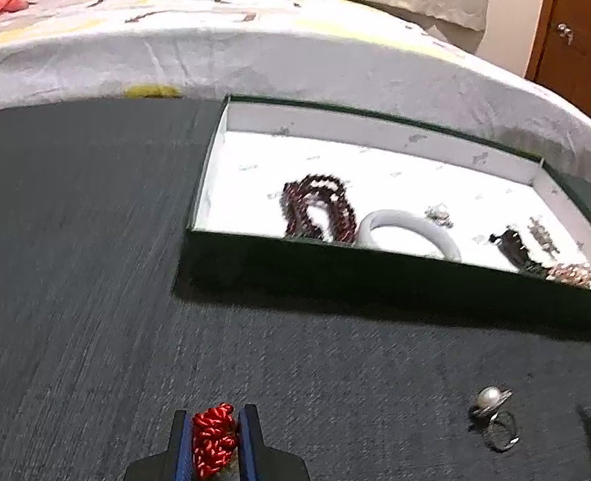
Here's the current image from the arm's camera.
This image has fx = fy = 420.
Which is farther out, the spot at x=68, y=181 or the spot at x=123, y=152?
=> the spot at x=123, y=152
Tell me whether the spot at x=511, y=234 is closer to the camera than the spot at x=450, y=85. Answer yes or no.
=> yes
Measure the spot at x=105, y=133 to the spot at x=123, y=152, straight line. A rough figure will do.
=> 0.06 metres
The spot at x=105, y=133: less than 0.2 metres from camera? Answer yes or no.
=> no
What's the range from the camera to the spot at x=553, y=140? A rough figure will do.
=> 0.59 metres
Depth of the spot at x=361, y=189 from the viewer? A rough figure will do.
=> 0.31 metres
Based on this photo, what's the distance between the spot at x=68, y=181 and the spot at x=511, y=234? A rough figure will do.
=> 0.33 metres
What distance is there between the spot at x=450, y=85 and the spot at x=553, y=140? A rough figure will do.
=> 0.21 metres
